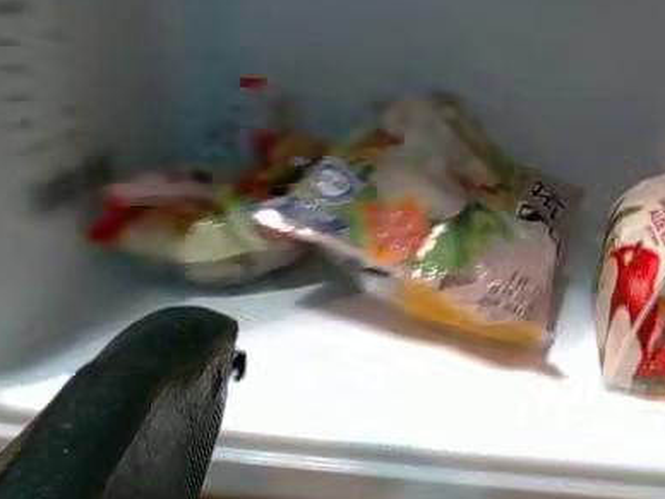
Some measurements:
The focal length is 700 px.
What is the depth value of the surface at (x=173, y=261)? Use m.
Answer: 0.343 m
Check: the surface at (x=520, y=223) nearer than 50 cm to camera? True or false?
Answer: true
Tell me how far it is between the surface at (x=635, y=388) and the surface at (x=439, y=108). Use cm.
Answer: 15.5 cm
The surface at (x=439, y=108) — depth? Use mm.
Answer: 329 mm
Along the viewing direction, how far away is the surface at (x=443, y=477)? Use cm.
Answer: 25.2 cm
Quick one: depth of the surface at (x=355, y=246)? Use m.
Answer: 0.297 m
